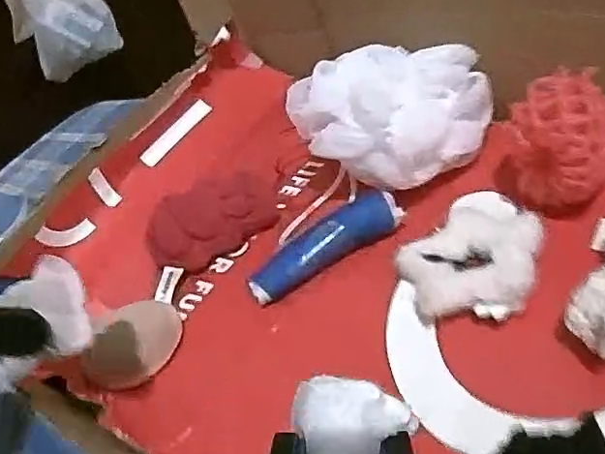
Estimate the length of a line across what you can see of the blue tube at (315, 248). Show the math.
Real size ≈ 7.8 cm
Endpoints: (249, 288), (395, 202)
Size in pixels = √((395 - 249)² + (288 - 202)²) = 169 px
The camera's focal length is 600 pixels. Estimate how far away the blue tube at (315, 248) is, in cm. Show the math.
Distance = focal length · real size / size in pixels = 600 · 7.8 / 169 = 27.7 cm
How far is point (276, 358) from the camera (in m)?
0.253
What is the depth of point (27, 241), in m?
0.297
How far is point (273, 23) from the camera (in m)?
0.360
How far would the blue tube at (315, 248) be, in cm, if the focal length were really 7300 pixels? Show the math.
Distance = focal length · real size / size in pixels = 7300 · 7.8 / 169 = 336.9 cm
